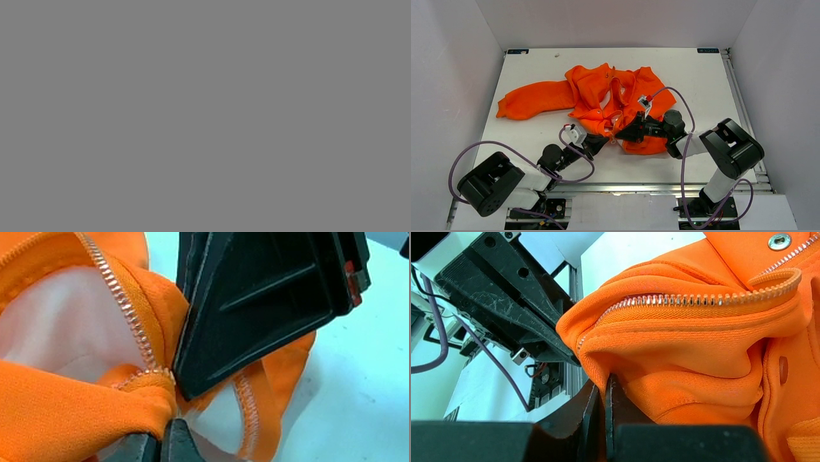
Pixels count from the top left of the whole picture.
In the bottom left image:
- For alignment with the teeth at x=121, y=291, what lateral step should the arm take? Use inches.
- It comes to 0.6 inches to the left.
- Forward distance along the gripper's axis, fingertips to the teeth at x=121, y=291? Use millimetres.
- About 41 millimetres.
